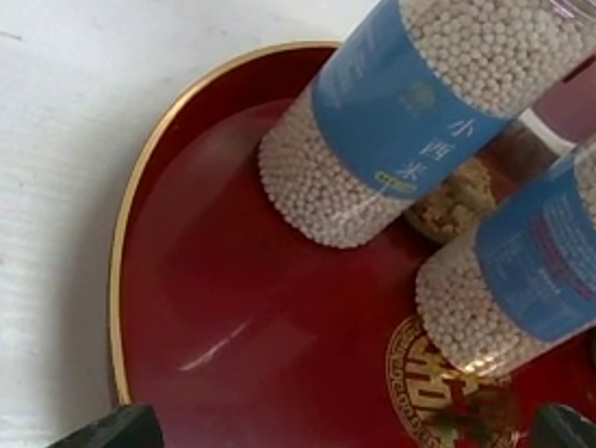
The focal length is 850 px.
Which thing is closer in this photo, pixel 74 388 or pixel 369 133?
pixel 74 388

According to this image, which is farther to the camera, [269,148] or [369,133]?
[269,148]

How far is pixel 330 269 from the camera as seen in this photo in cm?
32.7

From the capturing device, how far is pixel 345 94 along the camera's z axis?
0.946ft

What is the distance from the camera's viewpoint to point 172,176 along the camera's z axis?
30.6cm

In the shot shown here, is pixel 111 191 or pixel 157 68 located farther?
pixel 157 68

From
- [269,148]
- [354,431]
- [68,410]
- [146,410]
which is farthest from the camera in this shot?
[269,148]

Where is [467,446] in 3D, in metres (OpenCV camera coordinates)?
(0.065, 0.086, 0.316)

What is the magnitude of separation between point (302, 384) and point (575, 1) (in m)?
0.150

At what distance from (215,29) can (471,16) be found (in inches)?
5.72

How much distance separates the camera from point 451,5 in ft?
0.830

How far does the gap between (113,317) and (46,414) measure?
35 millimetres

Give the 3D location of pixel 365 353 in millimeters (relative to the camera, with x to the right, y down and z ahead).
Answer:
(25, 49, 314)

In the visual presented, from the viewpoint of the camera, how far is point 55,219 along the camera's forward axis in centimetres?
27.6

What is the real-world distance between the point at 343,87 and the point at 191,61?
8.4 centimetres

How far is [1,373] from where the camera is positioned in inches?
9.45

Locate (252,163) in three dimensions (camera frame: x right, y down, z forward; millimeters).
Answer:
(-17, -22, 332)

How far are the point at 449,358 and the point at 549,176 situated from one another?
3.34 inches

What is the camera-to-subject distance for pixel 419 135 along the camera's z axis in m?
0.278

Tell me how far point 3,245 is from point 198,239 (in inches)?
2.59

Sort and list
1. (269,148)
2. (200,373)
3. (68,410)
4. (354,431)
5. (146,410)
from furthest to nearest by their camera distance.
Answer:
(269,148) → (354,431) → (200,373) → (68,410) → (146,410)

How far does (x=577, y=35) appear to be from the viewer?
246 millimetres

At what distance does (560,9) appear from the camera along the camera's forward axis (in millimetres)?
237
